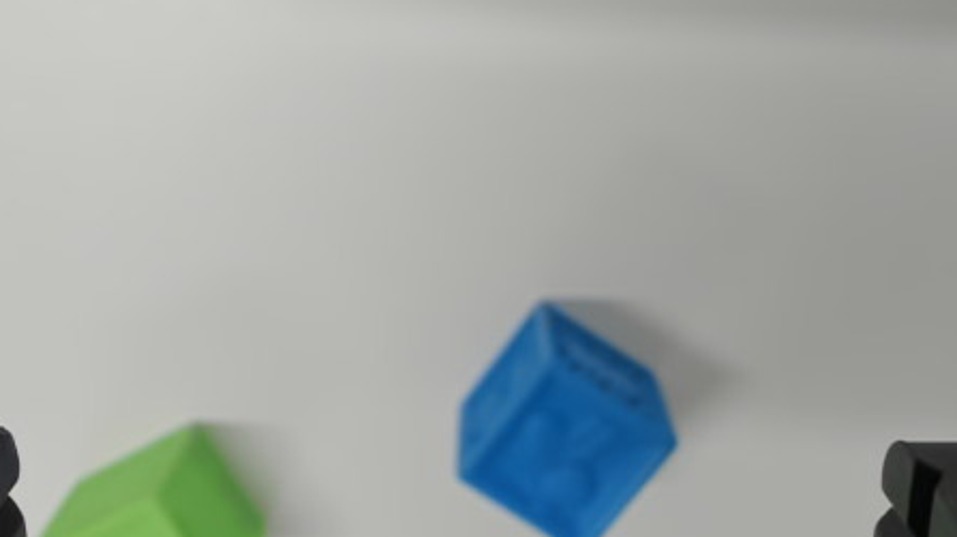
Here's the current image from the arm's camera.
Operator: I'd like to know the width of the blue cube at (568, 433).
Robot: About 7.0 cm.
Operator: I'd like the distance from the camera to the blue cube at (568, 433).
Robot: Close to 36.2 cm.
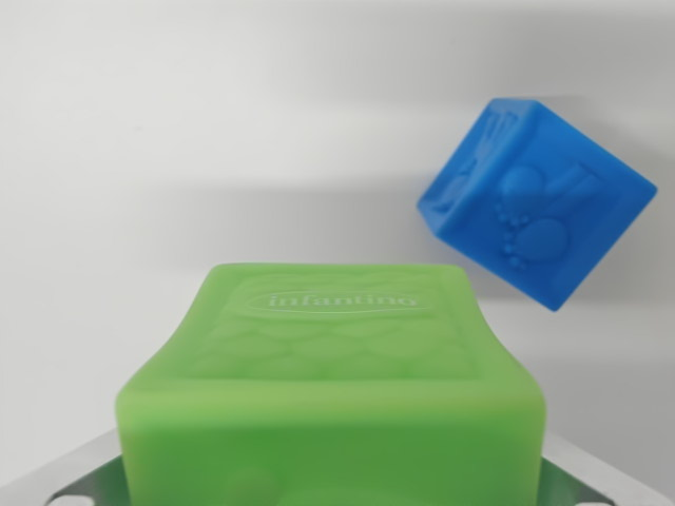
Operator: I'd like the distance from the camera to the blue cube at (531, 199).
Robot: Close to 18.2 cm.
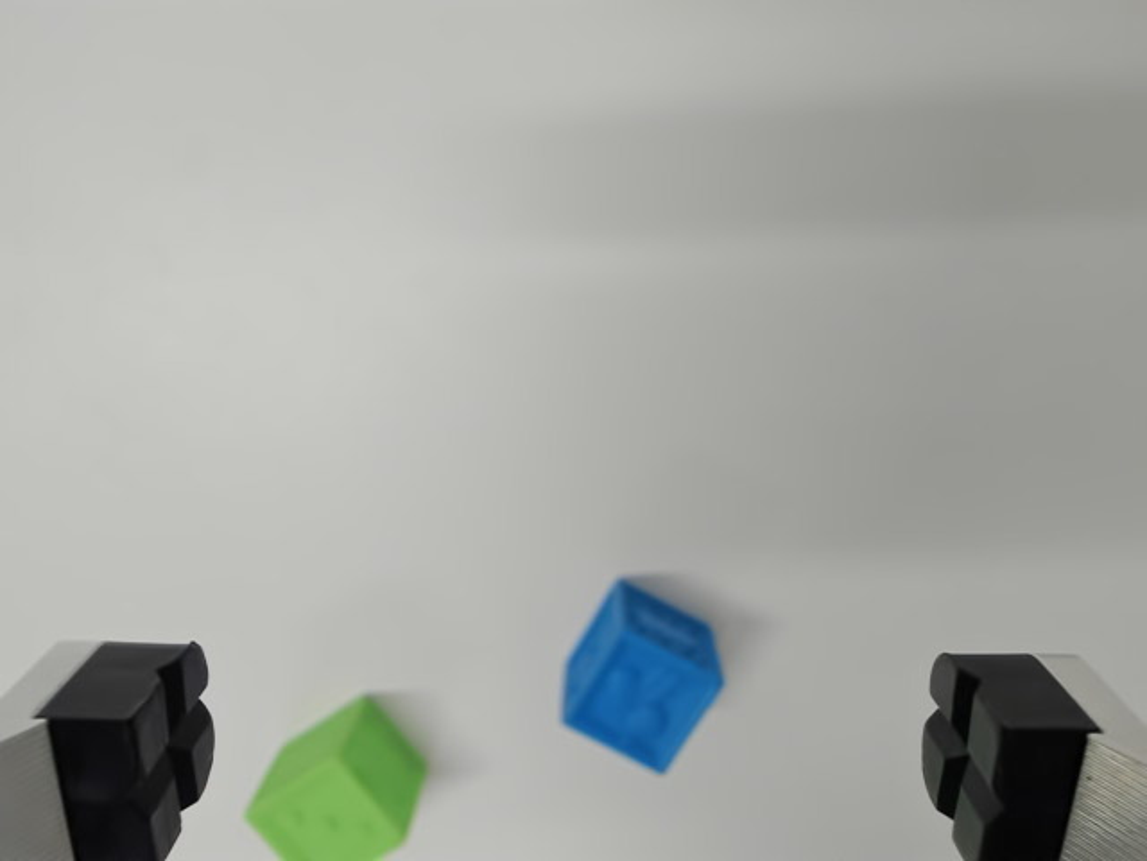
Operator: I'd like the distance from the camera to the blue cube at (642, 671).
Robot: Close to 40.0 cm.
